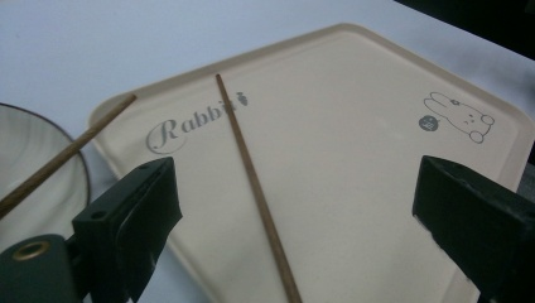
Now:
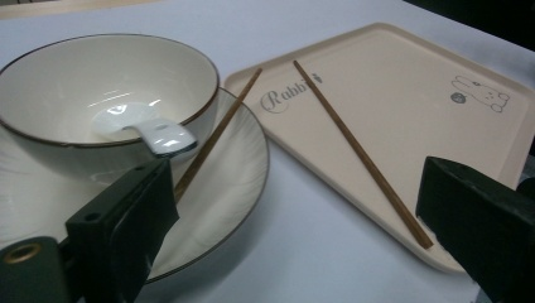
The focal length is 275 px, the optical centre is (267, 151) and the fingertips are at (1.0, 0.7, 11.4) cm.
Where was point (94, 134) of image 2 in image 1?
out of view
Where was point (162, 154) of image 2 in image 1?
out of view
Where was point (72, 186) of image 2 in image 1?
out of view
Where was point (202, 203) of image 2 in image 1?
out of view
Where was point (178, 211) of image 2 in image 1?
out of view
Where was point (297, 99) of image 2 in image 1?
[202, 130]
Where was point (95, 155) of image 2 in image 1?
out of view
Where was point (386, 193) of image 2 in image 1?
[289, 297]
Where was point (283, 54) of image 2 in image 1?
[199, 67]
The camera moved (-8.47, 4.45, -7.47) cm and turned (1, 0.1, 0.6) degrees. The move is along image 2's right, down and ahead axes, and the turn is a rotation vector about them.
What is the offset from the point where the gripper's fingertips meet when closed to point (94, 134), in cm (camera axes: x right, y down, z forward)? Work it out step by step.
Same point in image 1: out of view, so can't triangulate
Depth ≈ 18.4 cm
Right of the camera = (x - centre x) × depth / focal length = (94 - 267) × 18.4 / 275 = -11.6 cm
Down from the camera = (y - centre y) × depth / focal length = (134 - 151) × 18.4 / 275 = -1.1 cm
From the fingertips = (right, down, depth) - fingertips = (-11.6, -1.1, 18.4) - (1.0, 0.7, 11.4) = (-12.6, -1.8, 7.0) cm
Between the fingers? no
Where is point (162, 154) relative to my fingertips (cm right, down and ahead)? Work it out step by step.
Same point in image 1: out of view, so can't triangulate
Depth ≈ 10.4 cm
Right of the camera = (x - centre x) × depth / focal length = (162 - 267) × 10.4 / 275 = -4.0 cm
Down from the camera = (y - centre y) × depth / focal length = (154 - 151) × 10.4 / 275 = 0.1 cm
From the fingertips = (right, down, depth) - fingertips = (-4.0, 0.1, 10.4) - (1.0, 0.7, 11.4) = (-5.0, -0.6, -1.0) cm
Between the fingers? maybe
